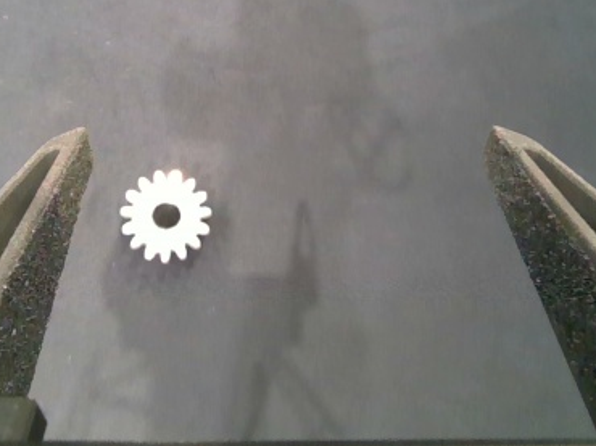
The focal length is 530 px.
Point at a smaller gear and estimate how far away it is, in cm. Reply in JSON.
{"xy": [165, 213], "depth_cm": 30.0}
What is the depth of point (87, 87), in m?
0.320
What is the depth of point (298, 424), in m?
0.324
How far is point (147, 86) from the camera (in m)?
0.325
